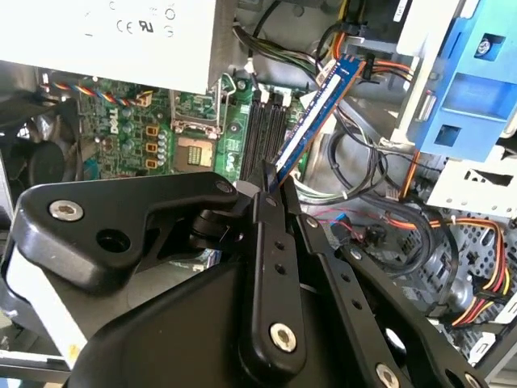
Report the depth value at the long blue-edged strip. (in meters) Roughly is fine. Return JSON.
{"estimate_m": 0.13}

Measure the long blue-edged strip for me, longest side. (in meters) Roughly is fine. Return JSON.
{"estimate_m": 0.06}

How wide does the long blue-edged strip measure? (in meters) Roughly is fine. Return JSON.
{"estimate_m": 0.01}

